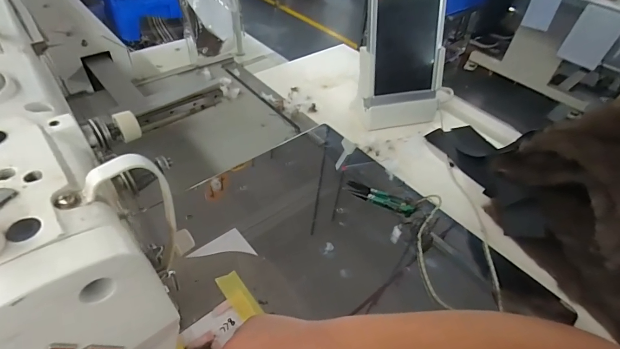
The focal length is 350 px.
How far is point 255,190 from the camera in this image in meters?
0.52

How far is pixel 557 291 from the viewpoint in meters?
0.46

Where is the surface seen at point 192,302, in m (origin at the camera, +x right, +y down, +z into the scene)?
(-0.132, 0.144, 0.394)

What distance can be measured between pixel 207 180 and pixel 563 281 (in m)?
0.50

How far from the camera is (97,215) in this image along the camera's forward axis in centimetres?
16.7

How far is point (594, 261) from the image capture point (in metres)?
0.42

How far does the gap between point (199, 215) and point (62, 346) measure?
1.067ft

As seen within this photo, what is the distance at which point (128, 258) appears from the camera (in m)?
0.16

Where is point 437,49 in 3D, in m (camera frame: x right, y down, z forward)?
(0.238, -0.234, 0.635)

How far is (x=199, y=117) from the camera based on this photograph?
0.63 metres

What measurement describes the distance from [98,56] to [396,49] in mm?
540

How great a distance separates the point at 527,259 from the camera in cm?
48.9

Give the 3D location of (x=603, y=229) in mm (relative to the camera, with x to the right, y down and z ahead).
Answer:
(337, 63, 398)

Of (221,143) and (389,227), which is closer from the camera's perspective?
(389,227)

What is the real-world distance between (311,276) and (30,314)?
0.32 m

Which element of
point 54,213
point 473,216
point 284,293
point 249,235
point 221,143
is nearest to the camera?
point 54,213

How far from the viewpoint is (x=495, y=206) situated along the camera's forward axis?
53.9 cm

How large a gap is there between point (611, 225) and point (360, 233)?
288mm

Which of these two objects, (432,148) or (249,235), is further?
(432,148)

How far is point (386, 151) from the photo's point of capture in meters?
0.62

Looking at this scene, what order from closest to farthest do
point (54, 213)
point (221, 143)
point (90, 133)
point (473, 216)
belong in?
point (54, 213) < point (90, 133) < point (473, 216) < point (221, 143)

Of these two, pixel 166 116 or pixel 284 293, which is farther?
pixel 166 116

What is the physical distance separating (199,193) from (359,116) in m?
0.34
